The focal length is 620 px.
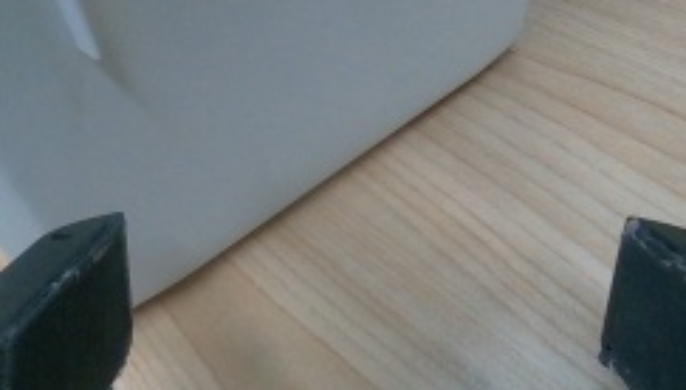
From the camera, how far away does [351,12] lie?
135 mm

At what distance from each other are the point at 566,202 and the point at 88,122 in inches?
4.41

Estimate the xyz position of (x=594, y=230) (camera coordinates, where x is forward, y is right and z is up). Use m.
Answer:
(0.148, 0.059, -0.009)

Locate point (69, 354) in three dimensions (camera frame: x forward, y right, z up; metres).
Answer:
(0.072, -0.033, -0.019)

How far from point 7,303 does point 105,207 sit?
4.3 cm

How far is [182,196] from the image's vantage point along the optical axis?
5.10 inches

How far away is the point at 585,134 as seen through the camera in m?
0.17

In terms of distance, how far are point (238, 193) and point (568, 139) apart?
0.09m

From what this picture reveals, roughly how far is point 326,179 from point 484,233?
42 millimetres

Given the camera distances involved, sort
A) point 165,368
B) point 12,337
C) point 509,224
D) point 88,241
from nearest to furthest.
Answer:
point 12,337 → point 88,241 → point 165,368 → point 509,224

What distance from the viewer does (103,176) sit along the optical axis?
0.10 metres

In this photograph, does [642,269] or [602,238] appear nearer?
[642,269]

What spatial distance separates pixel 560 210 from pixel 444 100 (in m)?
0.05

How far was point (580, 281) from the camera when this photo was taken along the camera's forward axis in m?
0.14

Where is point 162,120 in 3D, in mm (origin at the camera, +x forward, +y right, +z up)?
(116, -35, 14)

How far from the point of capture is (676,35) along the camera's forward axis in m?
0.20

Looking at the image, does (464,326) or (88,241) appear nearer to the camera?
(88,241)

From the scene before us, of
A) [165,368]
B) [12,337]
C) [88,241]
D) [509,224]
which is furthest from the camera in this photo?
[509,224]

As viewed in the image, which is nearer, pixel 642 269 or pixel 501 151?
pixel 642 269

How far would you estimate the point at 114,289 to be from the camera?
0.278 ft

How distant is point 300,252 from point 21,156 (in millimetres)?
69

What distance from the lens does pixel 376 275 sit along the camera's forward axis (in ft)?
0.47

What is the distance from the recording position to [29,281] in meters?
0.07
